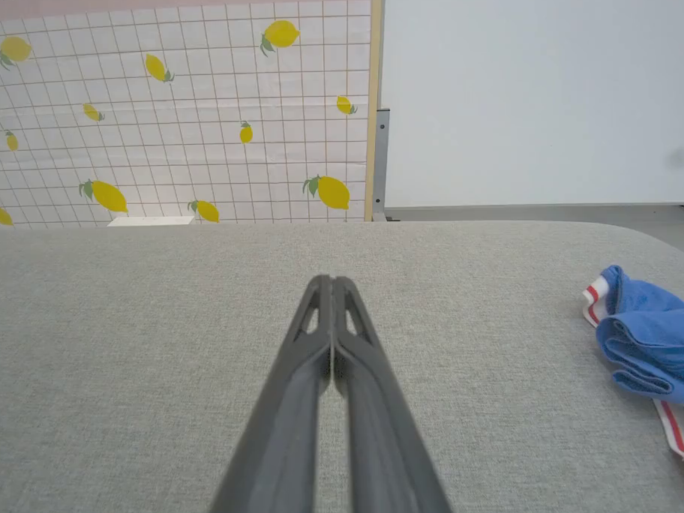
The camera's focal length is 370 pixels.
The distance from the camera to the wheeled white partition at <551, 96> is 95.2cm.
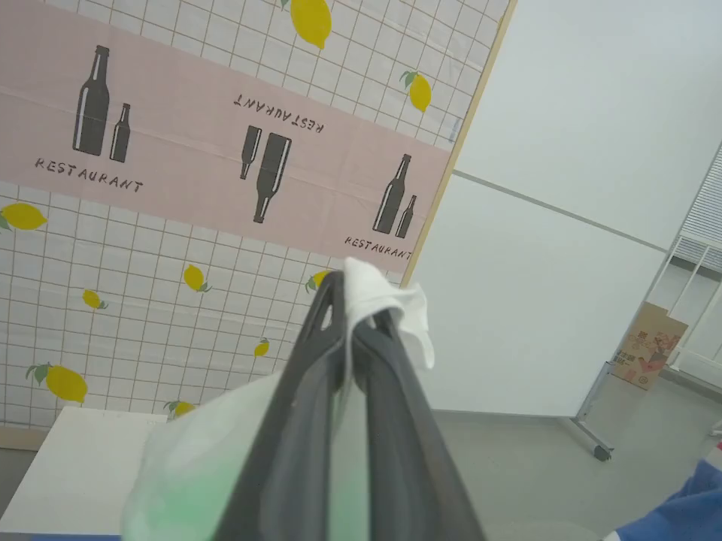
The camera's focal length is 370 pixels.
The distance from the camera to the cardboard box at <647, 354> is 239.3cm.
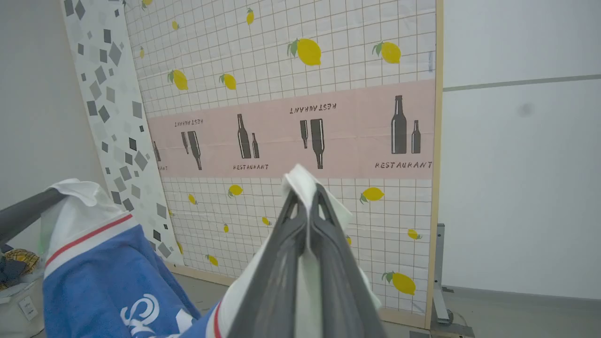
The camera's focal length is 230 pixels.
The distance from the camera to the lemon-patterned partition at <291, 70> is 76.4cm.
